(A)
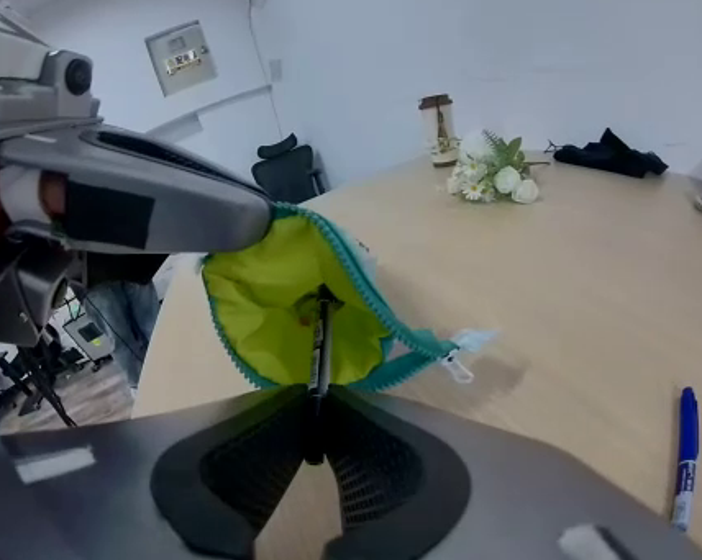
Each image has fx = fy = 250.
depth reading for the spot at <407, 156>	1059mm
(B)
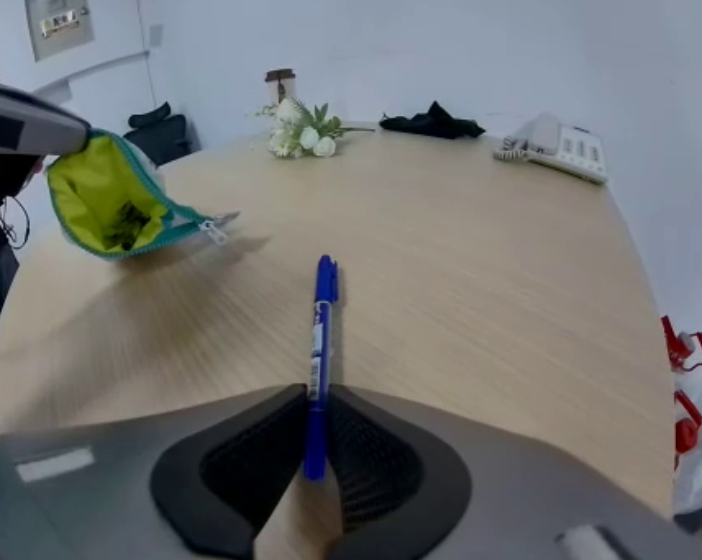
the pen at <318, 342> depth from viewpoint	128mm
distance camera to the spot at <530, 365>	125mm
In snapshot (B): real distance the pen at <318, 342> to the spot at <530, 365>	121mm
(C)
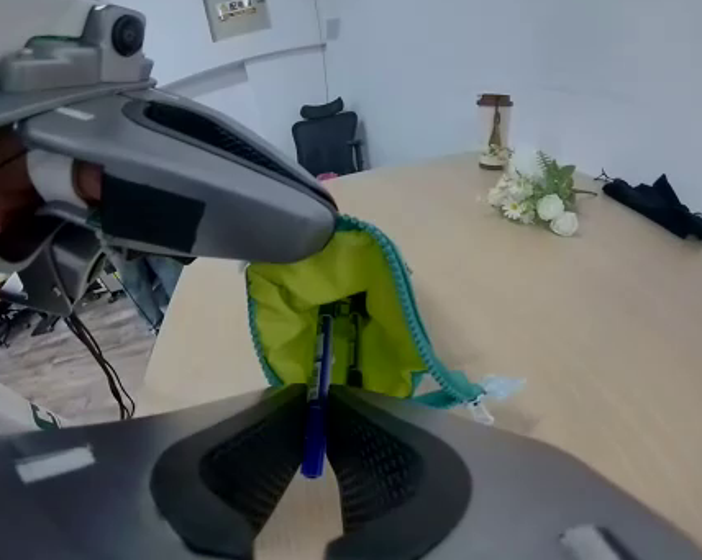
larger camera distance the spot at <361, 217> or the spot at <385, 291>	the spot at <361, 217>
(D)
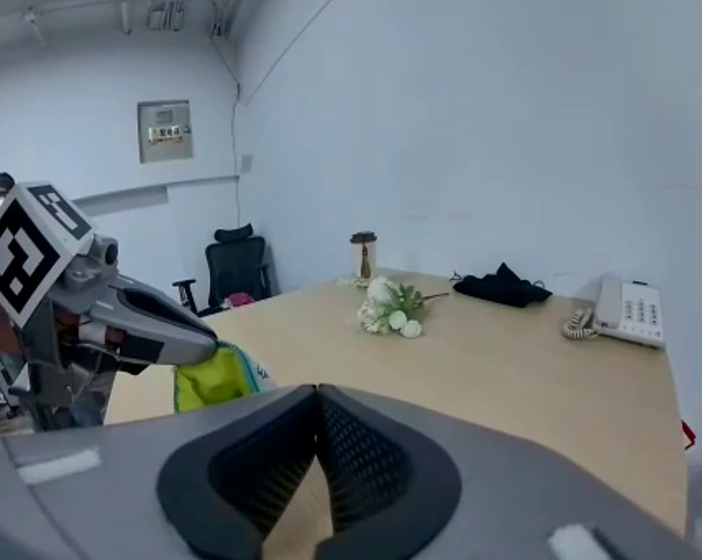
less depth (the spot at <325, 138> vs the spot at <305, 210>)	the spot at <325, 138>
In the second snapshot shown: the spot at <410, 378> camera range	125mm
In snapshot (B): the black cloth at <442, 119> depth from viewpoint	555mm
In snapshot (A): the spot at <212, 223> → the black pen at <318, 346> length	78mm
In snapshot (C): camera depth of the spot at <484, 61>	636mm
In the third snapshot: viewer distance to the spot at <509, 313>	233mm
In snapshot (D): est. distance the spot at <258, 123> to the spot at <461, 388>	2165mm
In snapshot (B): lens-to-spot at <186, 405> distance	110mm
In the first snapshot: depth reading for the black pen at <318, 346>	125mm
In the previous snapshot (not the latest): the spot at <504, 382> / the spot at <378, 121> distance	1695mm
